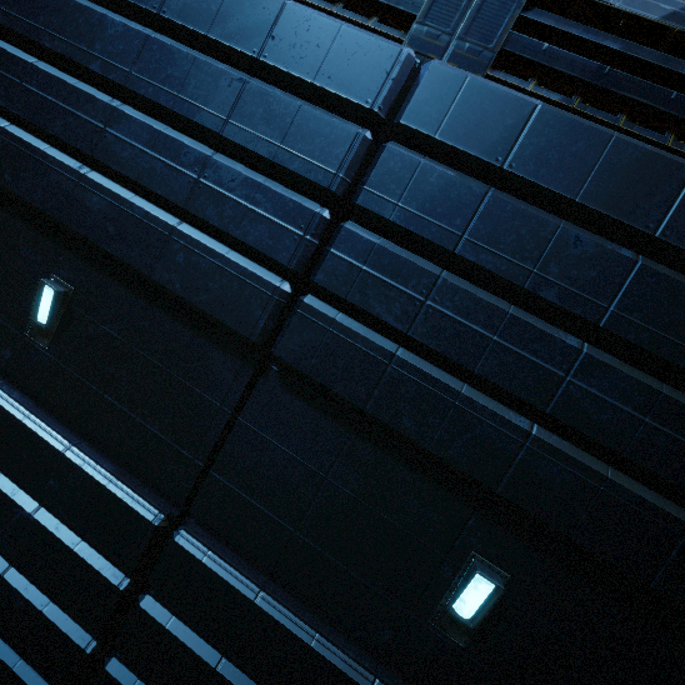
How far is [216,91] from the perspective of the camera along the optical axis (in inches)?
177

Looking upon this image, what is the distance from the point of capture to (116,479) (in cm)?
507

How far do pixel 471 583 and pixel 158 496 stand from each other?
3797 millimetres

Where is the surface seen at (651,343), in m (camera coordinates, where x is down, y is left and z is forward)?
(0.00, -2.83, 3.65)

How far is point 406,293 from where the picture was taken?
4.12 metres

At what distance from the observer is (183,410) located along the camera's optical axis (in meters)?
4.98

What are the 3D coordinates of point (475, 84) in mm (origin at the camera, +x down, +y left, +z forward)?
(-2607, -1343, 3888)

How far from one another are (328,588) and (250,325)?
3.07 metres

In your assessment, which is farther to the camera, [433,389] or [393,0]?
[393,0]

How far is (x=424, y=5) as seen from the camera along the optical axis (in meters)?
4.37

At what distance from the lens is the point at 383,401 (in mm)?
4215

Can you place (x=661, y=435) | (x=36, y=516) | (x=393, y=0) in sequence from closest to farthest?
(x=661, y=435) → (x=393, y=0) → (x=36, y=516)

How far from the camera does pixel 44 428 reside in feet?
17.2

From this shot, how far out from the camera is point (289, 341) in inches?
174

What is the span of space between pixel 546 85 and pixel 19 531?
8455 millimetres

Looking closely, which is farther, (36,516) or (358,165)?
(36,516)

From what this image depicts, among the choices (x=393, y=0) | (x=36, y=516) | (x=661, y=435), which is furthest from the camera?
(x=36, y=516)

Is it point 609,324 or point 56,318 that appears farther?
point 56,318

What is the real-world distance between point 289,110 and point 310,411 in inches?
134

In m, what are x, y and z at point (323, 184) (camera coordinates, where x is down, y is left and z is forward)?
(-1.73, 0.21, 4.27)

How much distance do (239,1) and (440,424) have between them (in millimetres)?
5234

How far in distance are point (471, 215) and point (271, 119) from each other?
2468mm

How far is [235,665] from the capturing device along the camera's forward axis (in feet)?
15.8
